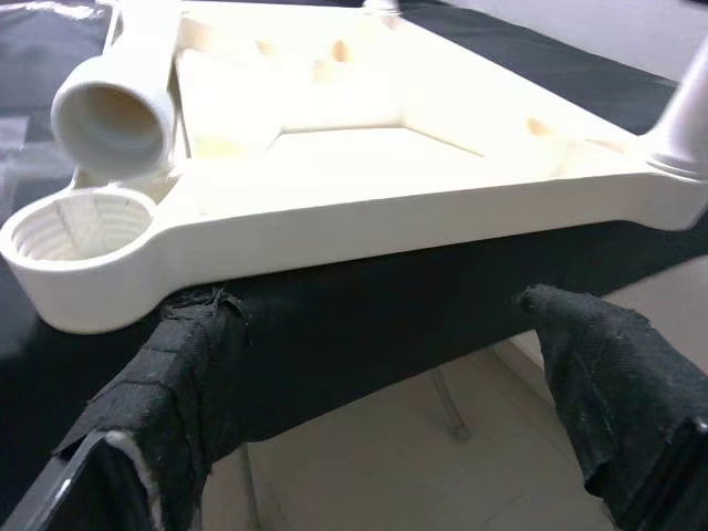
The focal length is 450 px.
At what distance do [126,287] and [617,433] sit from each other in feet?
0.444

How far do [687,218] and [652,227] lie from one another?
0.057ft

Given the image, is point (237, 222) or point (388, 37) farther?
point (388, 37)

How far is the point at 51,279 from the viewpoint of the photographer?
0.130 metres

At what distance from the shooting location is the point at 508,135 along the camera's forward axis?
0.305m

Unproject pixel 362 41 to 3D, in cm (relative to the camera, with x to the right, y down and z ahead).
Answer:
(0.3, -20.6, 41.9)

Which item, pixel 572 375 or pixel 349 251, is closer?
pixel 572 375

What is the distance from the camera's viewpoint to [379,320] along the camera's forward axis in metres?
0.207

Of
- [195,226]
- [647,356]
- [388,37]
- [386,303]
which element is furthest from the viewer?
[388,37]

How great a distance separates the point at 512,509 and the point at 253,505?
1.561 feet

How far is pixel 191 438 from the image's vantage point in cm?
7.4

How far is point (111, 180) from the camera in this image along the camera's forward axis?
17.1 cm

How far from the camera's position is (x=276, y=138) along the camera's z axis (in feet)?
1.026

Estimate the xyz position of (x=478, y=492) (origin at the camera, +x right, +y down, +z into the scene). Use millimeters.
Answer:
(225, 438, 840)

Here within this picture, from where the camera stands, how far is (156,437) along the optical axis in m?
0.064

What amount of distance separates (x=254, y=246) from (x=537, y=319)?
98mm

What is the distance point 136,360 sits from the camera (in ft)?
0.236
